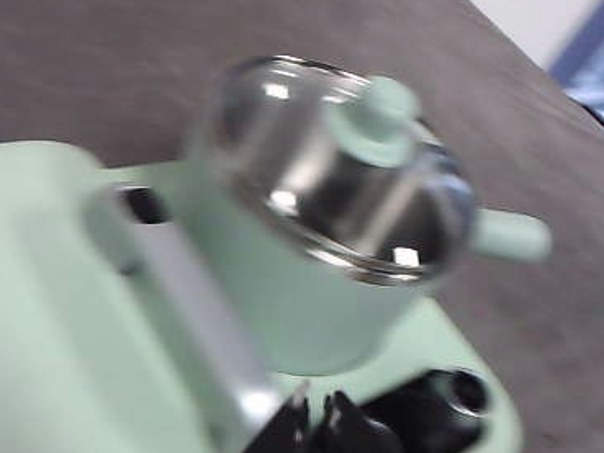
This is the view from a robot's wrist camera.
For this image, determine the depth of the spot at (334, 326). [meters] Depth: 0.361 m.
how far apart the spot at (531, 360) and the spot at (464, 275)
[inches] Estimated: 3.4 in.
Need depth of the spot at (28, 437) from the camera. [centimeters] Approximately 27.4 cm.
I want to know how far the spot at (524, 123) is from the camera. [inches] That's 34.2 in.
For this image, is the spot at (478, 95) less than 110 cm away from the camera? yep
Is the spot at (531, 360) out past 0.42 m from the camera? yep
